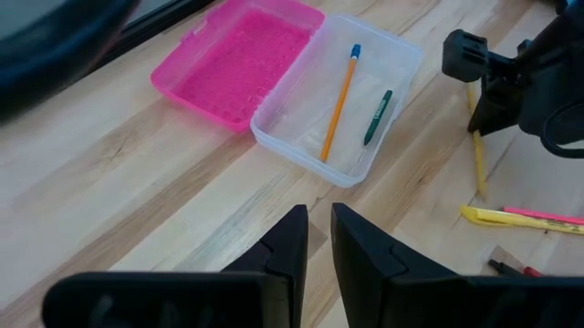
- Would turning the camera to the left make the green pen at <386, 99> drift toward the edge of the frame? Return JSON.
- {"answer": "yes"}
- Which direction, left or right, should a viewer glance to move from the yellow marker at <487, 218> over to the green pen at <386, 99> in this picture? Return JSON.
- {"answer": "left"}
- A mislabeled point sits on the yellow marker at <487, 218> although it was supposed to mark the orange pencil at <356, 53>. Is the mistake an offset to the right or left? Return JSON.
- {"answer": "right"}
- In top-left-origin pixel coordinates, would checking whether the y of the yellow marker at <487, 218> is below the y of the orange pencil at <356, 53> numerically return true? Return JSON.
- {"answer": "no"}
